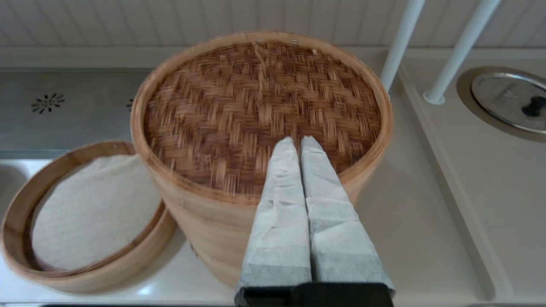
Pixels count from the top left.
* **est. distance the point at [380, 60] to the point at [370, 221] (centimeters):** 50
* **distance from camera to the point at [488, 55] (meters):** 0.89
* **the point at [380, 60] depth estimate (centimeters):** 81
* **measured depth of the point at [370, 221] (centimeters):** 55
